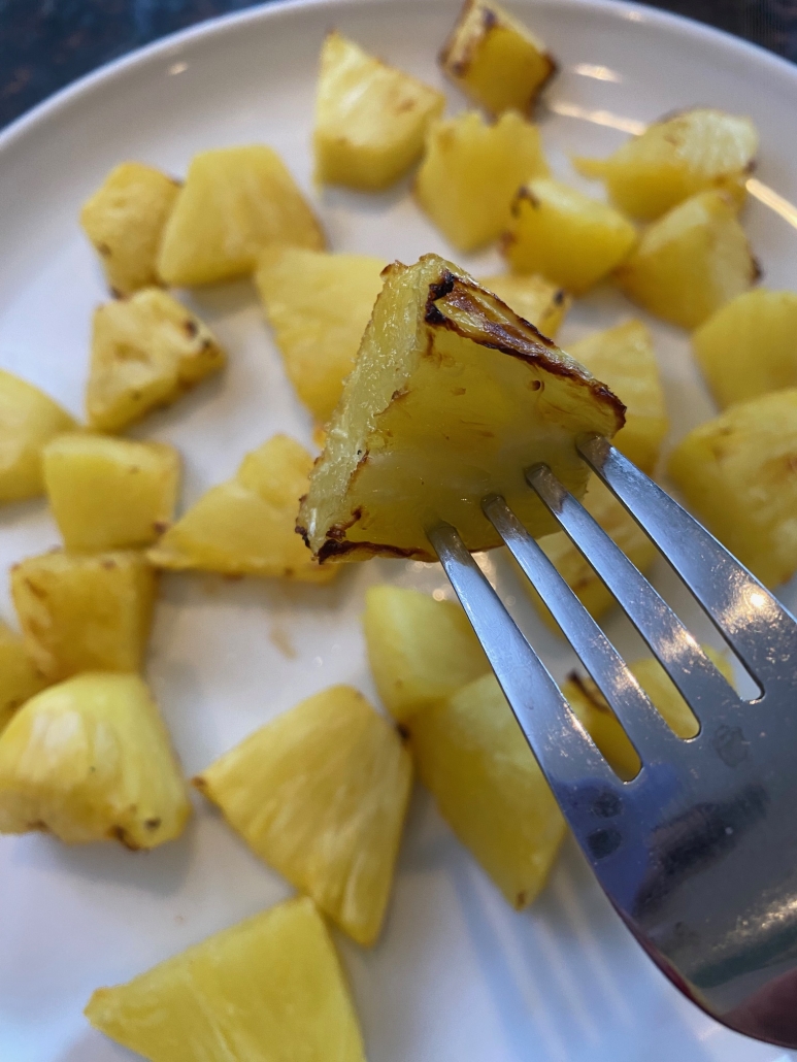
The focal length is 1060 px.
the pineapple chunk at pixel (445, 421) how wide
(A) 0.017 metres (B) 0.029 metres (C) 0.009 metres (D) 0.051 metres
(B)

